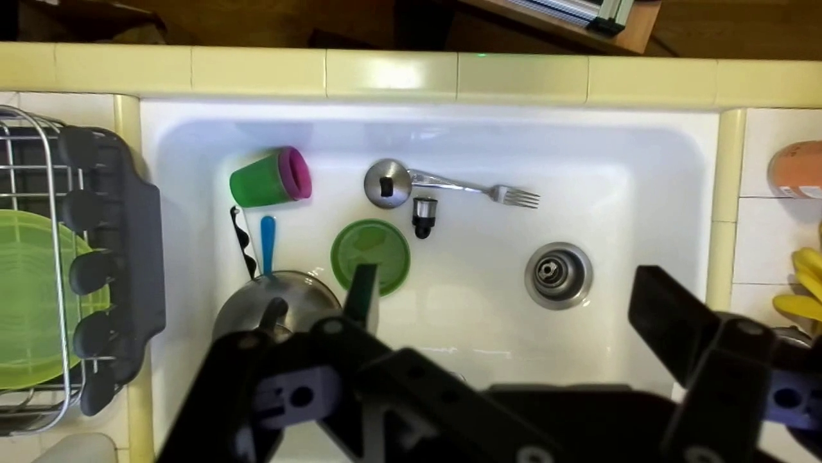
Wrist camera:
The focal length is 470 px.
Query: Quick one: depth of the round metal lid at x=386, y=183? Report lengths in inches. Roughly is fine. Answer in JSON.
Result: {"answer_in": 29}
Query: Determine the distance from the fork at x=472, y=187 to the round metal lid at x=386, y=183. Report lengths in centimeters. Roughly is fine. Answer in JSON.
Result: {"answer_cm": 14}
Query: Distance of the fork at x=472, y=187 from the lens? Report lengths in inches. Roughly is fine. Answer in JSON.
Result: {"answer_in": 29}
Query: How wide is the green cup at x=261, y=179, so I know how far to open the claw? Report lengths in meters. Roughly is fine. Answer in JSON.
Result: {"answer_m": 0.07}
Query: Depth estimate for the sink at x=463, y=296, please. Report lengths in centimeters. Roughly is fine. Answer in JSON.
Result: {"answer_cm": 77}
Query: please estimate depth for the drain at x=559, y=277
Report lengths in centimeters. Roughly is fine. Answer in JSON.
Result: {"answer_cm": 77}
